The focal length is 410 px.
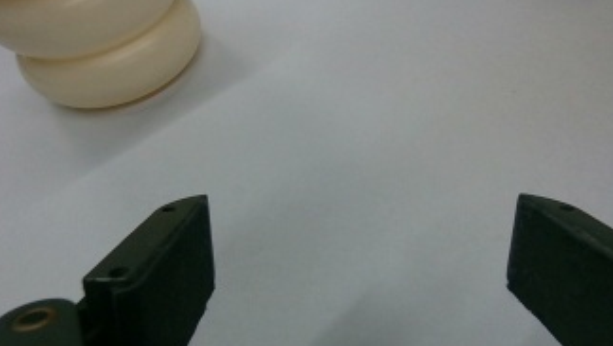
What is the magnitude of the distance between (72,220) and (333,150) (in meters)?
0.12

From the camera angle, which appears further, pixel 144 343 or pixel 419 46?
pixel 419 46

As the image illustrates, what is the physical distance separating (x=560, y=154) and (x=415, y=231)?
0.244 feet

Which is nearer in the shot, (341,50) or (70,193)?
(70,193)

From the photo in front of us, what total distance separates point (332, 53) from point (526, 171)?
12.6 cm

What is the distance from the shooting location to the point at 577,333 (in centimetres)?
7.5

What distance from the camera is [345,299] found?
14.3 cm

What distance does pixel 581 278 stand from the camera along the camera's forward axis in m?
0.07

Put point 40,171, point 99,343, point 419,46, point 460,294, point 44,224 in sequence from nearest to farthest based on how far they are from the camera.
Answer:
point 99,343, point 460,294, point 44,224, point 40,171, point 419,46

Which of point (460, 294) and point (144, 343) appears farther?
point (460, 294)

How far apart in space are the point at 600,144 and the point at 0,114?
1.037ft

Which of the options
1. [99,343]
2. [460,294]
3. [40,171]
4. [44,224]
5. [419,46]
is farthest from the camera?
[419,46]

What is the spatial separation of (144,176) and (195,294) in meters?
0.12

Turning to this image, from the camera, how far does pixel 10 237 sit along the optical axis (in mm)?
186

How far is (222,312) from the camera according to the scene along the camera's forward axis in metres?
0.15

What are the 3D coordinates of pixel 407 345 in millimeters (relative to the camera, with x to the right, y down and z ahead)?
(33, 56, 130)

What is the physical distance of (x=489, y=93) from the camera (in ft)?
0.66

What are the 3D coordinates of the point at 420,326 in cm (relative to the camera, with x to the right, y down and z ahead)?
(3.8, 5.1, 13.3)

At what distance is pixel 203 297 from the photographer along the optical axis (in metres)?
0.09

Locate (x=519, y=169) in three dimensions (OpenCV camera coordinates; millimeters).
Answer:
(90, -2, 168)

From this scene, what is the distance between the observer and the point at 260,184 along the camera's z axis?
18.4cm

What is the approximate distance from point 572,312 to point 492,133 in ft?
0.40

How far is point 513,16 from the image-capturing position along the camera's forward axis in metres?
0.24
